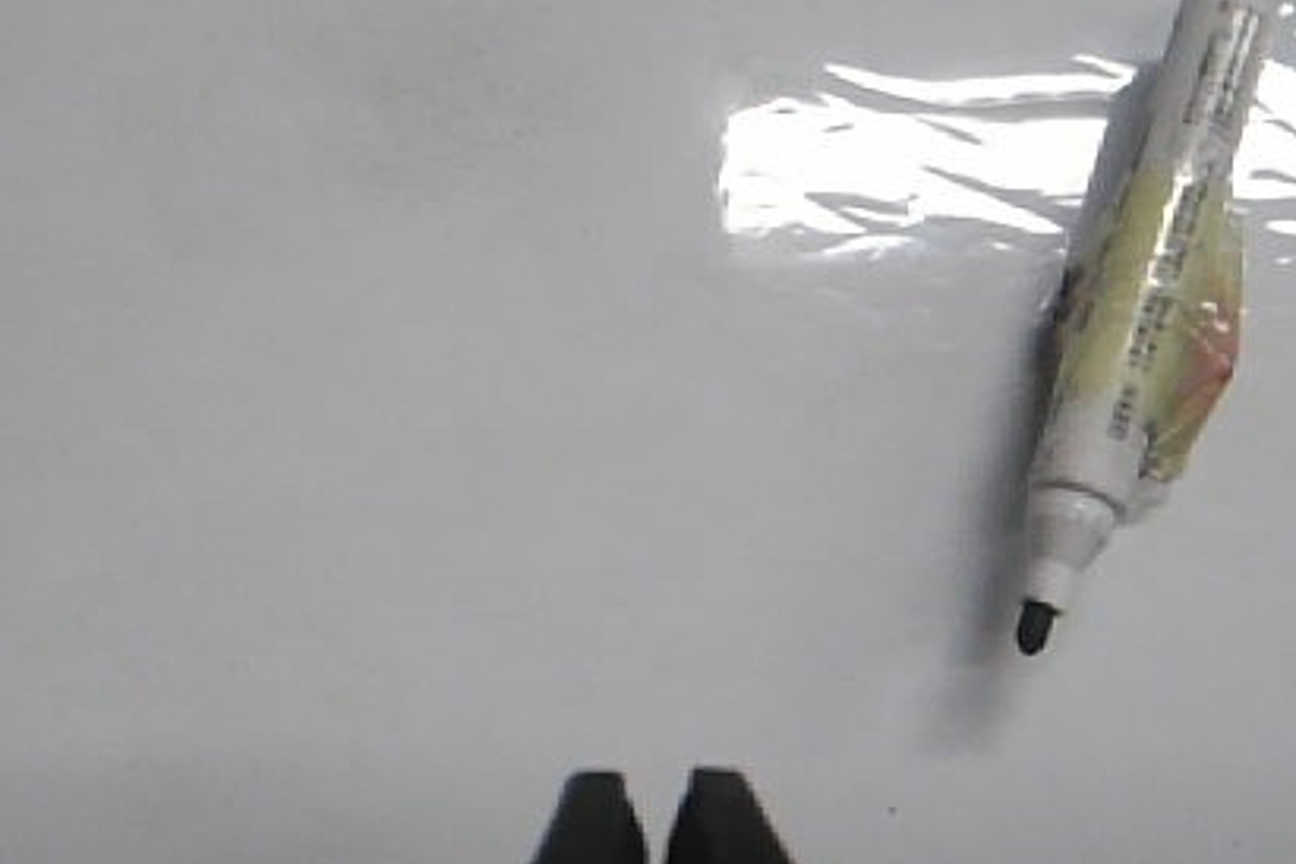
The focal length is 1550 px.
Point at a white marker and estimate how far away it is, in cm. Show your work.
Pixel: (1152, 307)
Opposite edges: (1068, 282), (1236, 312)
Size in the image = sqrt((1236 - 1068)**2 + (312 - 282)**2) = 171 px
True size ~ 2.7 cm
Distance from the camera = focal length * true size / size in the image = 1550 * 2.7 / 171 = 24.5 cm
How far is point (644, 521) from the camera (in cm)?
25.8
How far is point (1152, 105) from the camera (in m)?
0.264
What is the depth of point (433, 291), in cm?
26.9
